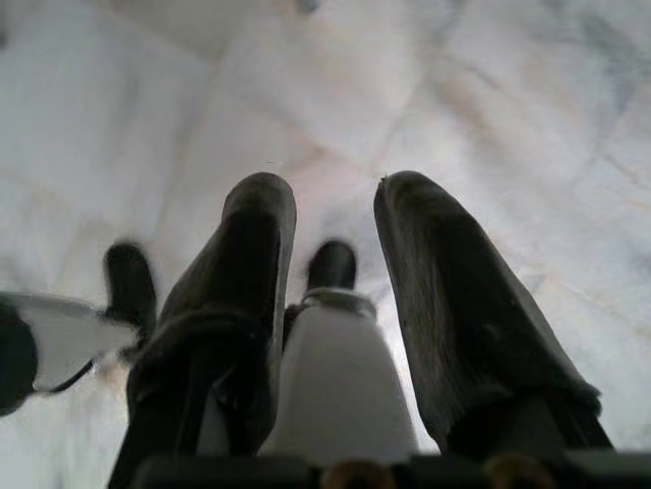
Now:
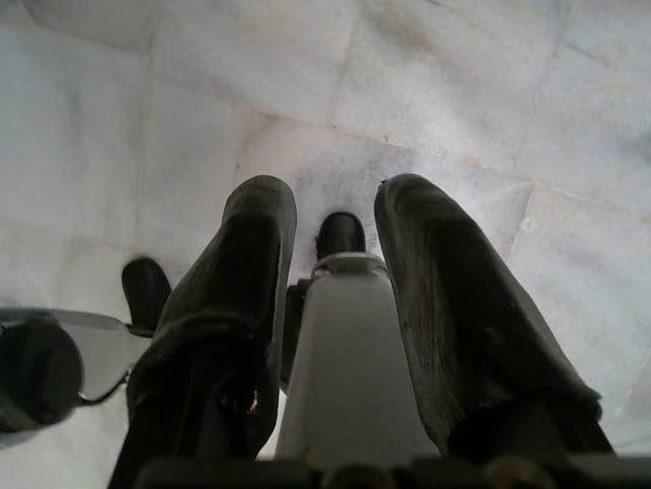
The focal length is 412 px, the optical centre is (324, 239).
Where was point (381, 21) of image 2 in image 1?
[442, 91]
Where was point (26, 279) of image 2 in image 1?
[34, 246]
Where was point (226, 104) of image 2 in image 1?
[278, 128]
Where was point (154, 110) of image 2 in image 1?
[207, 116]
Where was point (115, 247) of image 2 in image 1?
[132, 236]
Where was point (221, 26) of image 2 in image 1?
[292, 56]
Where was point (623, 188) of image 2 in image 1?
[626, 297]
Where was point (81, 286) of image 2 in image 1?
[87, 267]
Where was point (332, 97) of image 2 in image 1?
[379, 147]
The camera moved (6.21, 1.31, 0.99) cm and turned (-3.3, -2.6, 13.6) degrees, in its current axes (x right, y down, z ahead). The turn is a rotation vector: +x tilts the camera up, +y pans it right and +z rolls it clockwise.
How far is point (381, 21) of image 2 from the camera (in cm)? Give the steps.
Match in image 1: (442, 91)
Lens distortion: small
Without the rotation = (442, 91) rotated by (3.3, 2.6, -13.6) degrees = (423, 35)
Shift in x = 423 − 381 = 42 px
Pixels from centre = 423 − 324 = 99 px
Depth = (focal length × move right − pixels from centre × move ahead) ÷ shift = (412 × 6.21 − 99 × 0.99) ÷ 42 = (2558.52 − 98.01) ÷ 42 = 2460.51 ÷ 42 = 58.6 cm
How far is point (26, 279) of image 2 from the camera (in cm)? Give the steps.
Match in image 1: (34, 246)
Lens distortion: small
Without the rotation = (34, 246) rotated by (3.3, 2.6, -13.6) degrees = (69, 286)
Shift in x = 69 − 26 = 43 px
Pixels from centre = 69 − 324 = -255 px
Depth = (focal length × move right − pixels from centre × move ahead) ÷ shift = (412 × 6.21 − (-255) × 0.99) ÷ 43 = (2558.52 − (-252.45)) ÷ 43 = 2810.97 ÷ 43 = 65.4 cm
